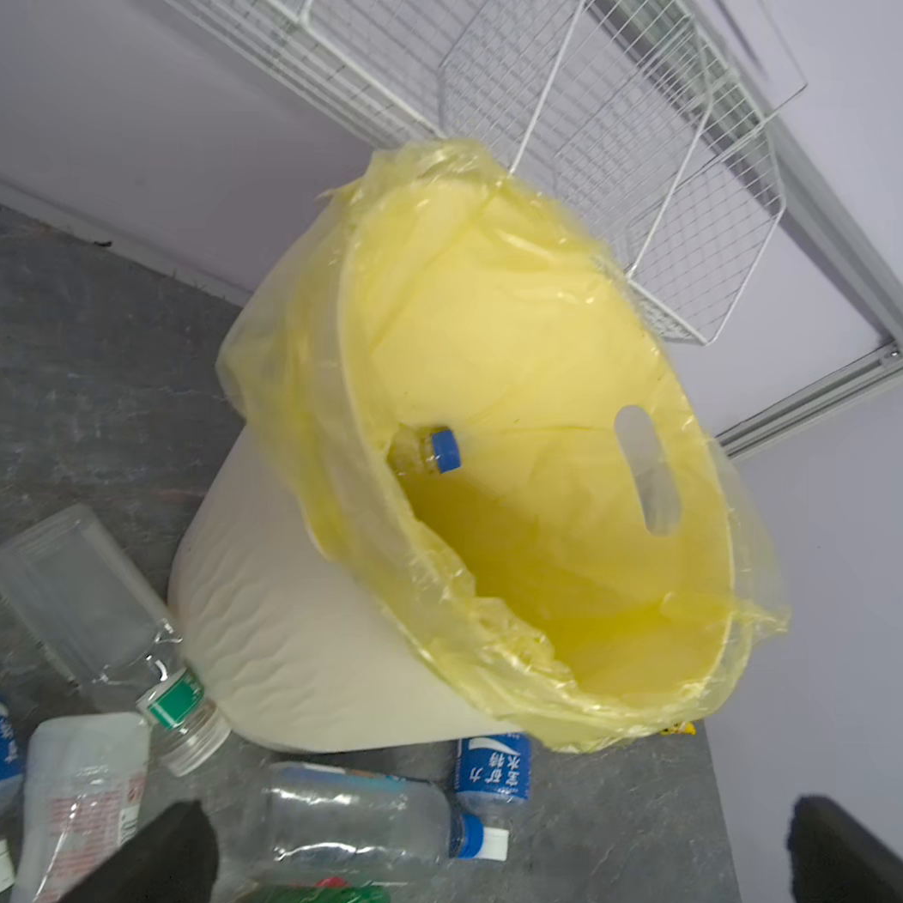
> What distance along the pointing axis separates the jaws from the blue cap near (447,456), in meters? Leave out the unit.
0.374
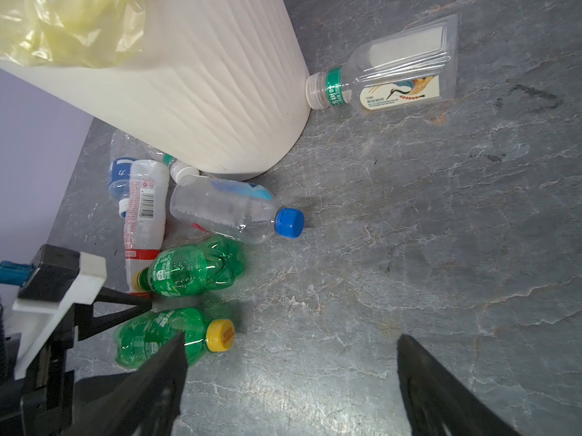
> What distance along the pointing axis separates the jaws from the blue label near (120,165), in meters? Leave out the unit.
0.335
